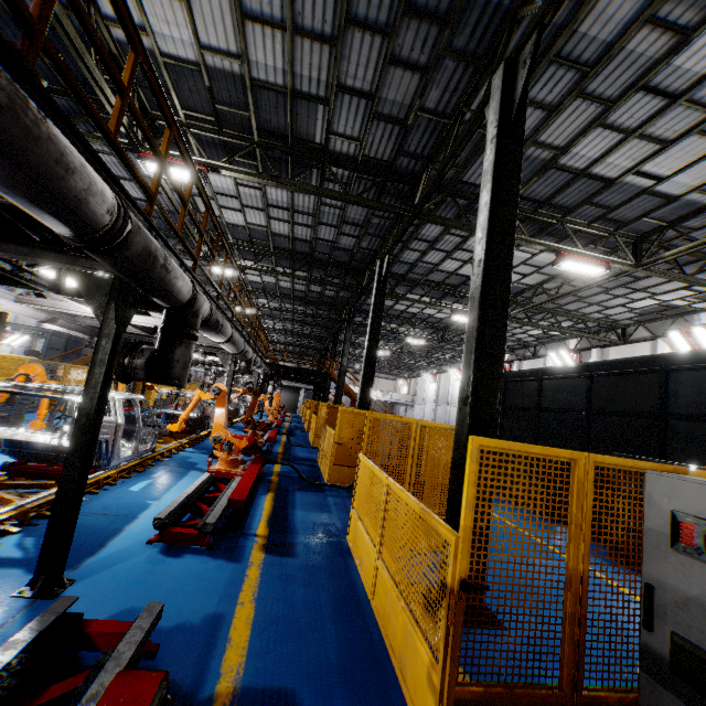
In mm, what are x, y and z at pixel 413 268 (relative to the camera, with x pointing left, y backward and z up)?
(-2842, -16688, 3989)

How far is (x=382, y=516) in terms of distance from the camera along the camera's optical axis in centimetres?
448

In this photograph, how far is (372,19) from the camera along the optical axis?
20.8 ft

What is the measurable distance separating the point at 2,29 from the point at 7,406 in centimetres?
822

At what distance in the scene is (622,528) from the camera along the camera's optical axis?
747 cm

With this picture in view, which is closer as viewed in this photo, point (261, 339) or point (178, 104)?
point (178, 104)

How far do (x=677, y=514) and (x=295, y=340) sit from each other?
1670 inches

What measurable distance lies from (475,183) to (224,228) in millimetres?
10809

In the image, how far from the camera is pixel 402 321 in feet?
88.3

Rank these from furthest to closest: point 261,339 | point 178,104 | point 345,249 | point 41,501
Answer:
point 261,339 → point 345,249 → point 178,104 → point 41,501

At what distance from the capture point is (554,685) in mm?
2611

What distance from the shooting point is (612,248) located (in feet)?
40.9

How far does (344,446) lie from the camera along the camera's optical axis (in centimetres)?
1046

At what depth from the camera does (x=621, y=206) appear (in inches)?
400

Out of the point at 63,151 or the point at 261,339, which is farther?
the point at 261,339

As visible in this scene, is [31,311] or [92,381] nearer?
[92,381]

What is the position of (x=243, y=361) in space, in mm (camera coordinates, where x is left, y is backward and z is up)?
(3568, -11477, -269)

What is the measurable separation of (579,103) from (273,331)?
34.9 metres

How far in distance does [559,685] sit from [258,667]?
7.89 feet

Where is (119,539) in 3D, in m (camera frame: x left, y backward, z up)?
(3.28, -4.97, -2.63)

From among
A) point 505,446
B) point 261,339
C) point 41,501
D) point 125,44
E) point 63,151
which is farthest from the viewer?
point 261,339

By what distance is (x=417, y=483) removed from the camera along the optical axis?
6855 millimetres

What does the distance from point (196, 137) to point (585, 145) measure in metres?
10.2
